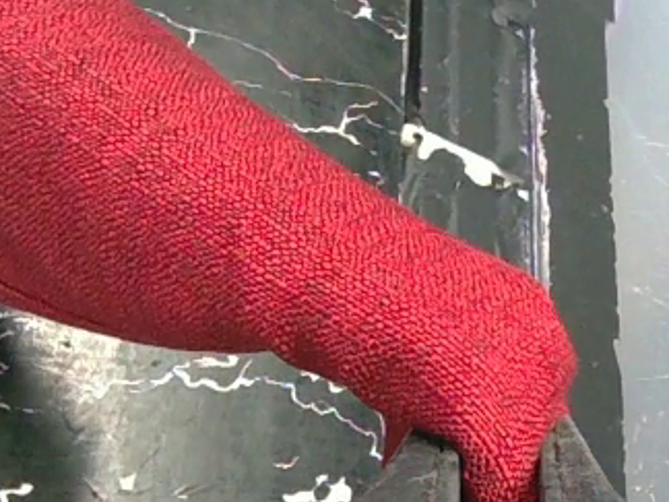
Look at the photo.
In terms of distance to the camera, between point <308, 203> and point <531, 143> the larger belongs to point <531, 143>.
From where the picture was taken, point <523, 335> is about 126 mm away.
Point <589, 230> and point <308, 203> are 316 mm apart.
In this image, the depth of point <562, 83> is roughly 441 mm.
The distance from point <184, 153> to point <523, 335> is 58 mm.
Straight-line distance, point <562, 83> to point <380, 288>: 343 mm.
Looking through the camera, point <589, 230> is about 424 mm away.
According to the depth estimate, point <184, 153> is 143 mm from the camera.
